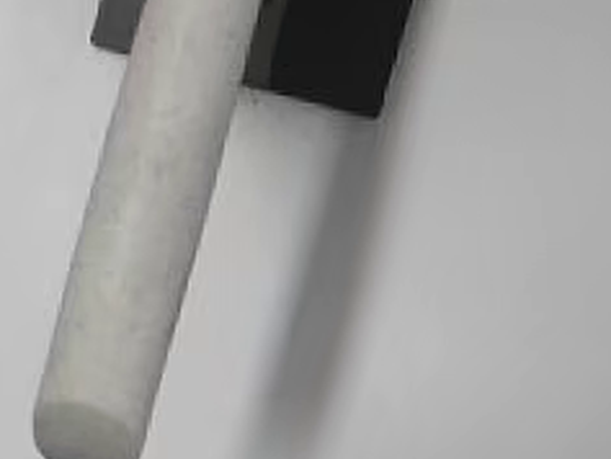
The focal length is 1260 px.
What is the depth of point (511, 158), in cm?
32.6
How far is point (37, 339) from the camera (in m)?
0.344
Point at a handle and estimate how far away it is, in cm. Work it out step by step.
Position in the image: (174, 107)
Edges: (108, 126), (220, 157)
Span in the image = sqrt((220 - 108)**2 + (157 - 126)**2) = 116 px
Physical span ~ 1.8 cm
Depth = focal length * physical span / span in the image = 1260 * 1.8 / 116 = 19.6 cm
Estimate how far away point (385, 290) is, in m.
0.333
